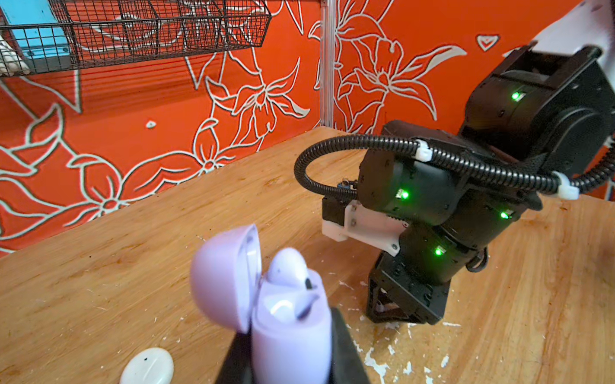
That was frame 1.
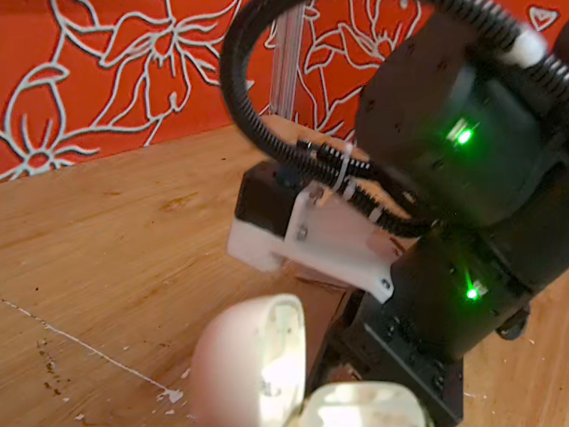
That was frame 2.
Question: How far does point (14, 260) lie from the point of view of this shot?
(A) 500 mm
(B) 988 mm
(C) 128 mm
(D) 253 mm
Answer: (A) 500 mm

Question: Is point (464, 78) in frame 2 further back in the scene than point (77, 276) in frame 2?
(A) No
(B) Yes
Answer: (A) No

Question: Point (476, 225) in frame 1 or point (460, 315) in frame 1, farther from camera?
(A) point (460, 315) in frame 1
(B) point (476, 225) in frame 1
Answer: (A) point (460, 315) in frame 1

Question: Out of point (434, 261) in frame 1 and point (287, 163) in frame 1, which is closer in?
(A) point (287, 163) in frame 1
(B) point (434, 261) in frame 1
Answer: (B) point (434, 261) in frame 1

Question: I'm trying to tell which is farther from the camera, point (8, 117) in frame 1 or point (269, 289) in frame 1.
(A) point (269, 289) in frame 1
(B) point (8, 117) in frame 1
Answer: (B) point (8, 117) in frame 1

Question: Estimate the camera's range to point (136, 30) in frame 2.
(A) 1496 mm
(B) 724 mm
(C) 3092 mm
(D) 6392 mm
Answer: (B) 724 mm

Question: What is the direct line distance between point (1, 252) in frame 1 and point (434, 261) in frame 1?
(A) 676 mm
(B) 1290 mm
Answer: (A) 676 mm

